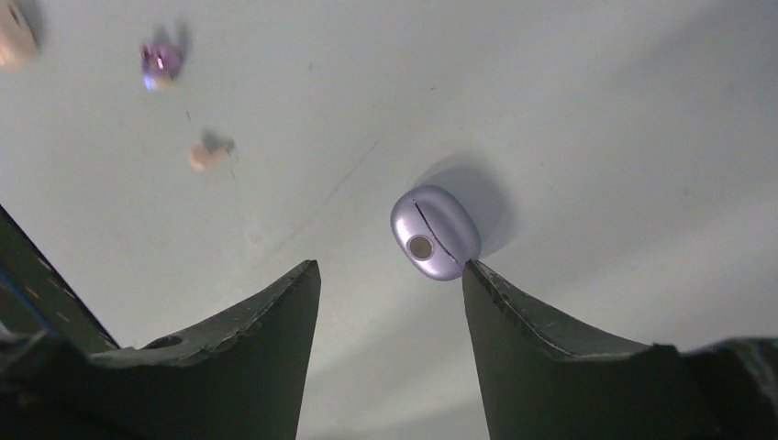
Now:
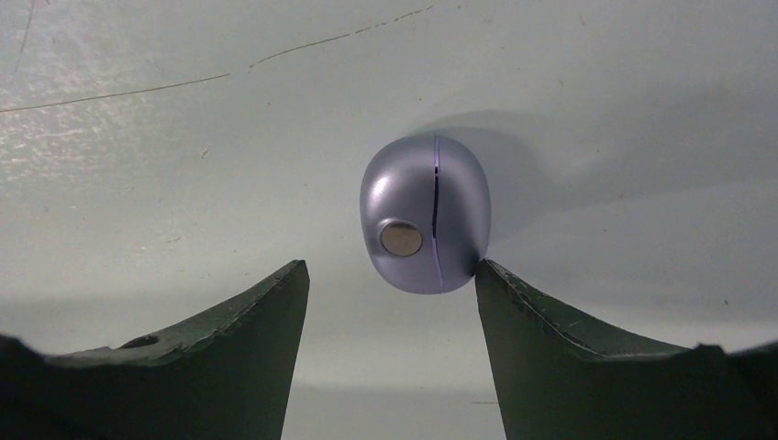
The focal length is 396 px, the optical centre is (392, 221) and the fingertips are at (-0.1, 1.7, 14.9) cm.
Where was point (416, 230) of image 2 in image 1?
[425, 238]
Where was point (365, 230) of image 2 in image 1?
[404, 251]
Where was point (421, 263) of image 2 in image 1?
[440, 258]
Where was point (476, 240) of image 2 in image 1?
[465, 242]
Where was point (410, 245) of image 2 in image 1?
[427, 249]
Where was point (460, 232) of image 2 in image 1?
[452, 237]
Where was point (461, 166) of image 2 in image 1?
[432, 194]
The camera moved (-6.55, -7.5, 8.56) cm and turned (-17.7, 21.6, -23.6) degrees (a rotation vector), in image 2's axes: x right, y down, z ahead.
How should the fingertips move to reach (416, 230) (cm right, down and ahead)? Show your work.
Match in image 1: (425, 238)
Lens distortion: small
Without the rotation = (425, 238) rotated by (17.7, -21.6, 23.6) degrees = (290, 94)
Parallax in y = 94 − 230 = -136 px
Pixels from centre = 94 − 221 = -127 px
Depth = (focal length × move down − pixels from centre × move ahead) / parallax = (396 × (-7.5) − (-127) × 8.56) / (-136) = (-2970 − (-1087.12)) / (-136) = -1882.88 / (-136) = 13.8 cm
Right of the camera = (x − centre x) × depth / focal length = (416 − 392) × 13.8 / 396 = 0.8 cm
Down from the camera = (y − centre y) × depth / focal length = (230 − 221) × 13.8 / 396 = 0.3 cm
Offset = (right, down, depth) − fingertips = (0.8, 0.3, 13.8) − (-0.1, 1.7, 14.9) = (0.9, -1.4, -1.1) cm
Between the fingers? maybe
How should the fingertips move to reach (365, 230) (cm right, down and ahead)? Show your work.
Match in image 1: (404, 251)
Lens distortion: small
Without the rotation = (404, 251) rotated by (17.7, -21.6, 23.6) degrees = (263, 96)
Parallax in y = 96 − 230 = -134 px
Pixels from centre = 96 − 221 = -125 px
Depth = (focal length × move down − pixels from centre × move ahead) / parallax = (396 × (-7.5) − (-125) × 8.56) / (-134) = (-2970 − (-1070)) / (-134) = -1900 / (-134) = 14.2 cm
Right of the camera = (x − centre x) × depth / focal length = (365 − 392) × 14.2 / 396 = -1.0 cm
Down from the camera = (y − centre y) × depth / focal length = (230 − 221) × 14.2 / 396 = 0.3 cm
Offset = (right, down, depth) − fingertips = (-1.0, 0.3, 14.2) − (-0.1, 1.7, 14.9) = (-0.9, -1.4, -0.7) cm
Between the fingers? maybe
